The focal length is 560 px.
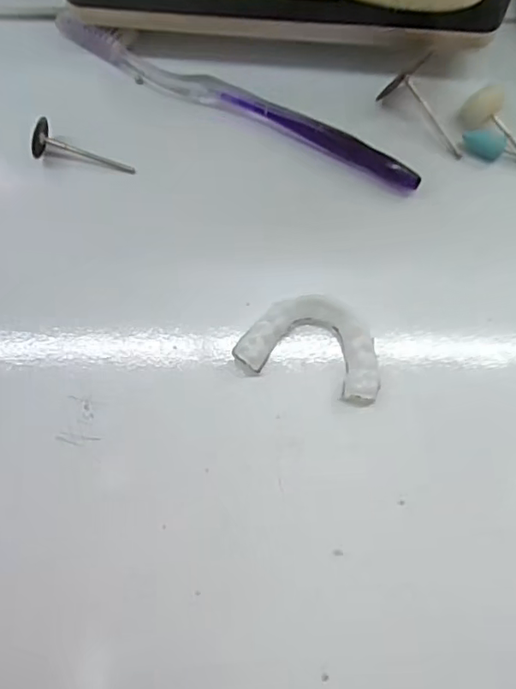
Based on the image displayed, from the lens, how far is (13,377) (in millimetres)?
243

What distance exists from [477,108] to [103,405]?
0.216 meters

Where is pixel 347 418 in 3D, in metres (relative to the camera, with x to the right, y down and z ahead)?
(0.038, 0.031, 0.234)

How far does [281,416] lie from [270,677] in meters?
0.099

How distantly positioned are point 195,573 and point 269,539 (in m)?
0.032

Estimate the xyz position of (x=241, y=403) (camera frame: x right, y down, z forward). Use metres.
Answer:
(-0.007, 0.025, 0.236)

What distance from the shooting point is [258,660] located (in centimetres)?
20.7

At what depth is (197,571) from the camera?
219mm

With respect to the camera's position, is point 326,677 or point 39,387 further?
point 39,387

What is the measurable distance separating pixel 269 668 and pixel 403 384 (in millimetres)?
123

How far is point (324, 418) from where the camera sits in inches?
9.24

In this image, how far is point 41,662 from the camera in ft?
0.681

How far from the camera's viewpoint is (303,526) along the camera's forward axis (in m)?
0.223

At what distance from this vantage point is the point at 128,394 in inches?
9.43

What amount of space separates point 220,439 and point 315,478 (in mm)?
42

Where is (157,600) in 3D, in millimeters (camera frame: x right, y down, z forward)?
(-39, 99, 215)

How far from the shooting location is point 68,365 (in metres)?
0.243

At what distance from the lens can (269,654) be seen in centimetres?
20.9

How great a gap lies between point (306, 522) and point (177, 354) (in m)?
0.089

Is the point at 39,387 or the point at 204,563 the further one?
the point at 39,387
